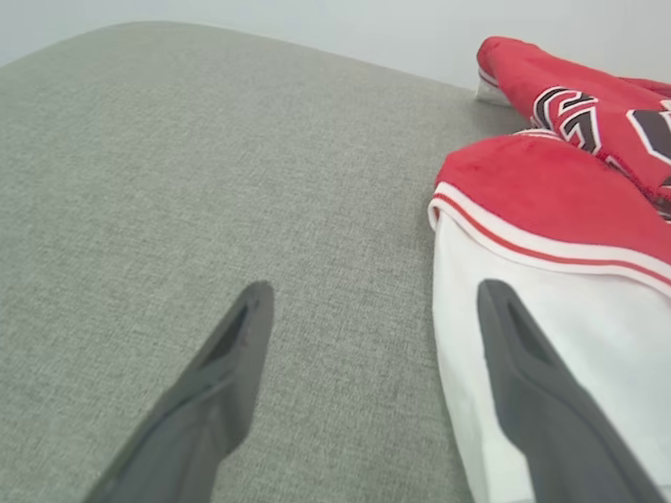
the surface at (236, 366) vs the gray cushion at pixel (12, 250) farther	The gray cushion at pixel (12, 250)
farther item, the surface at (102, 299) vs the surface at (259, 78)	The surface at (259, 78)
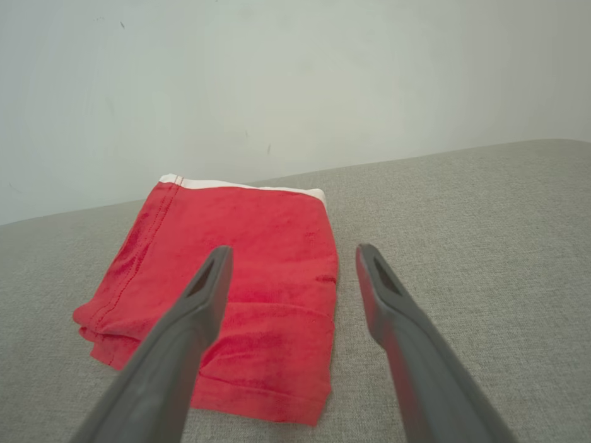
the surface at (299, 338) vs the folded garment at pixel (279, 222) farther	The folded garment at pixel (279, 222)
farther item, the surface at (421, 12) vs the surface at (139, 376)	The surface at (421, 12)
